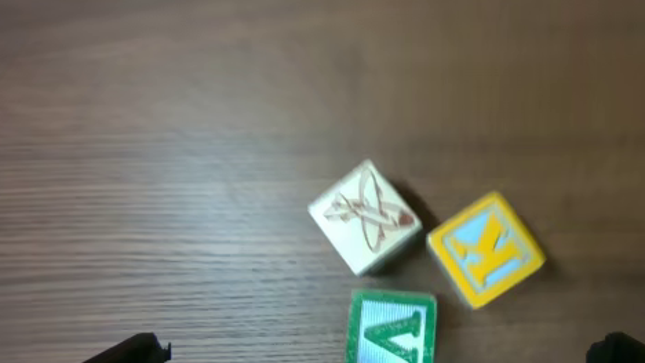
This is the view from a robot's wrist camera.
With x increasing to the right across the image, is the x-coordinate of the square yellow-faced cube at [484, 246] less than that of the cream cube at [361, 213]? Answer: No.
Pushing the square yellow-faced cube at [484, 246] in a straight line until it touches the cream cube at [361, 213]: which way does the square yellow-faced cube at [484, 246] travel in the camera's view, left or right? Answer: Left.
